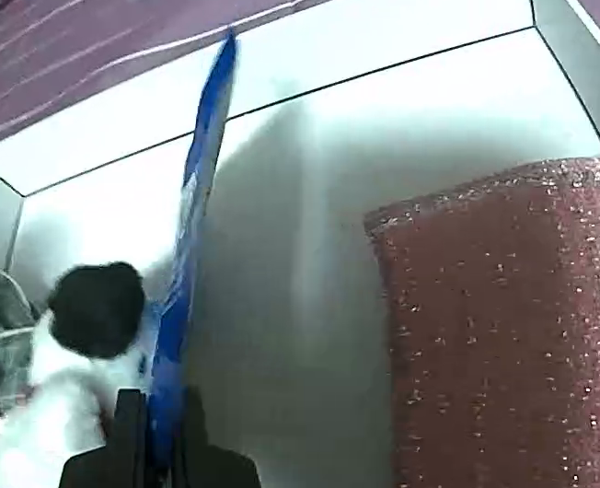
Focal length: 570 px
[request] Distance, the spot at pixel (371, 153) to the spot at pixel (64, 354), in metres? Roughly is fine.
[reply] 0.13 m
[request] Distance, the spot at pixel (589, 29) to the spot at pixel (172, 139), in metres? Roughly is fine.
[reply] 0.18 m
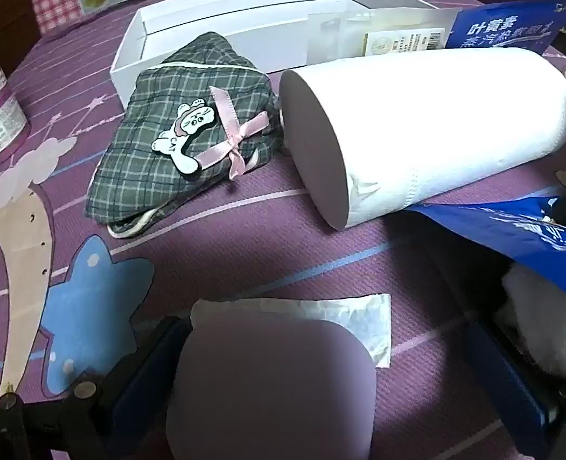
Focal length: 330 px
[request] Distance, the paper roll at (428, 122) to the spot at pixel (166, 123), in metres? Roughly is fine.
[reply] 0.11 m
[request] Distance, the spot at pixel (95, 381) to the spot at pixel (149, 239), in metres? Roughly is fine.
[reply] 0.07 m
